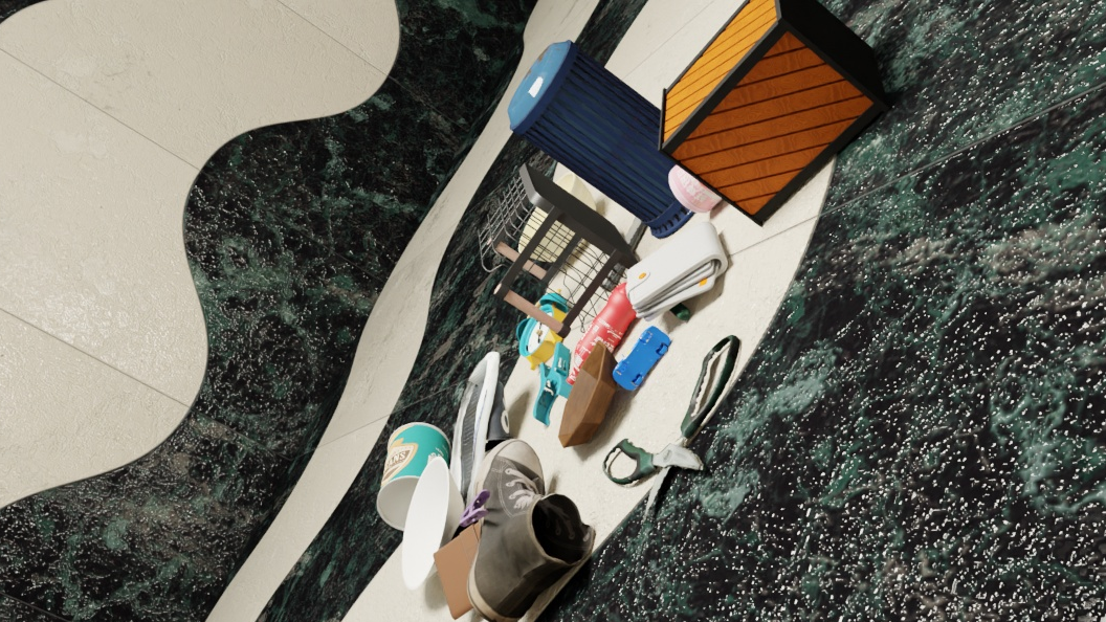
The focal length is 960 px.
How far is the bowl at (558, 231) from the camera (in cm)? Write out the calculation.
Edges: (569, 173), (550, 262)
Physical span parallel to the image plane ≈ 14.5 cm
Apparent span = sqrt((569 - 550)^2 + (262 - 173)^2) = 91 px
Depth = focal length * physical span / apparent span = 960 * 14.5 / 91 = 153.0 cm
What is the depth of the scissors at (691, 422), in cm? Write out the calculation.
Edges: (604, 474), (740, 339)
Physical span parallel to the image plane ≈ 18.5 cm
Apparent span = sqrt((740 - 604)^2 + (474 - 339)^2) = 192 px
Depth = focal length * physical span / apparent span = 960 * 18.5 / 192 = 92.5 cm
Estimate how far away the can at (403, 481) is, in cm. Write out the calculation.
Edges: (439, 428), (380, 518)
Physical span parallel to the image plane ≈ 16.3 cm
Apparent span = sqrt((439 - 380)^2 + (518 - 428)^2) = 108 px
Depth = focal length * physical span / apparent span = 960 * 16.3 / 108 = 144.9 cm
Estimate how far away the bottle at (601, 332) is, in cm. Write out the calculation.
Edges: (628, 296), (569, 383)
Physical span parallel to the image plane ≈ 12.8 cm
Apparent span = sqrt((628 - 569)^2 + (383 - 296)^2) = 105 px
Depth = focal length * physical span / apparent span = 960 * 12.8 / 105 = 117.0 cm
